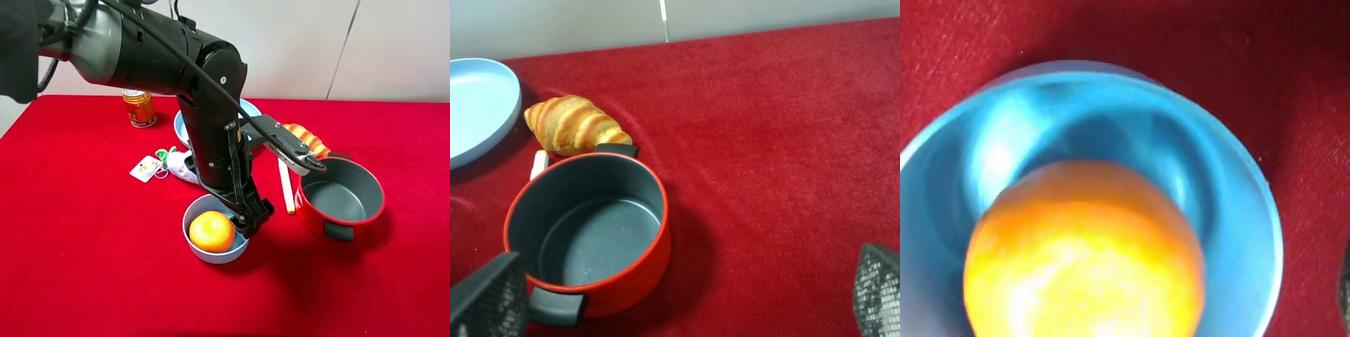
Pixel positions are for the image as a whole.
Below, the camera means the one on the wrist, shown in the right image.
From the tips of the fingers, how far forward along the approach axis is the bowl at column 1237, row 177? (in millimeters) Approximately 54 mm.
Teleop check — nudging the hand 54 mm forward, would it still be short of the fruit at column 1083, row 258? no
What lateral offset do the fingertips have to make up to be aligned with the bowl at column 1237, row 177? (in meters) My estimate is 0.042 m to the right.
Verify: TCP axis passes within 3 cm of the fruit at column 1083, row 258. yes
